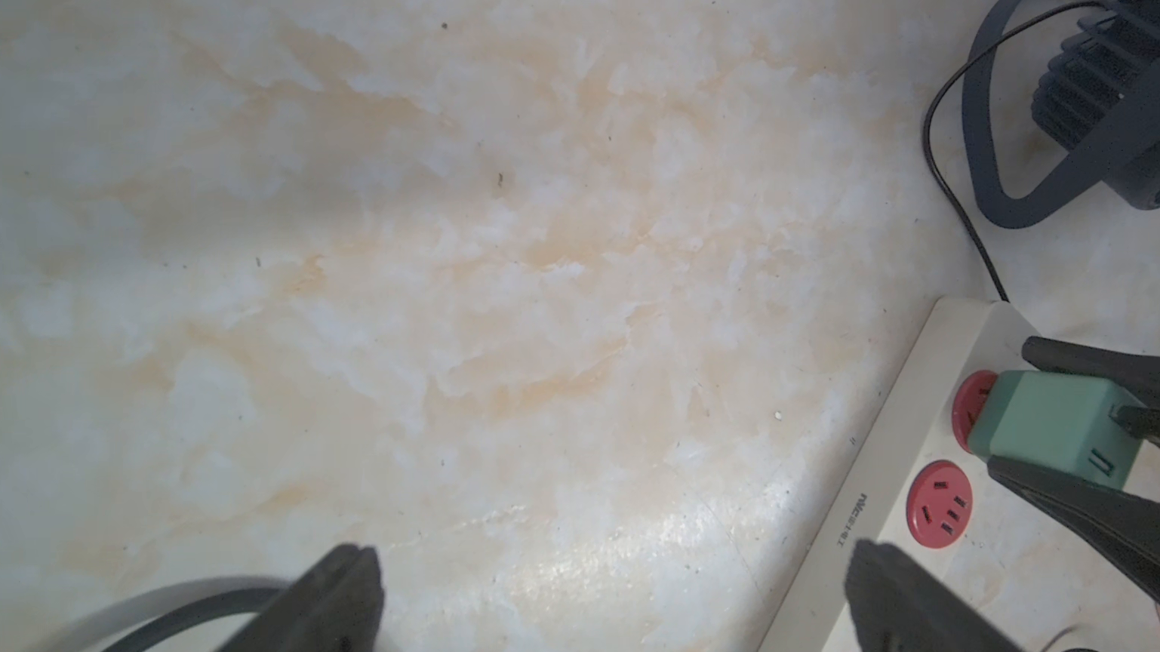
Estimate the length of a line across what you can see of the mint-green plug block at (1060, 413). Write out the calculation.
True size ≈ 3.5 cm
Edges: (1049, 466), (1069, 374)
Apparent size = √((1069 - 1049)² + (466 - 374)²) = 94 px
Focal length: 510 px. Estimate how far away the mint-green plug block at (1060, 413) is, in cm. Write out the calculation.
Distance from the camera = focal length · true size / apparent size = 510 · 3.5 / 94 = 19.0 cm
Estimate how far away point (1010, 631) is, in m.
0.278
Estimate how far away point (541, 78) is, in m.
0.196
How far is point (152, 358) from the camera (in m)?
0.164
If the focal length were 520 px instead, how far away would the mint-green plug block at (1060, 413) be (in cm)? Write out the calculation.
Distance from the camera = focal length · true size / apparent size = 520 · 3.5 / 94 = 19.4 cm
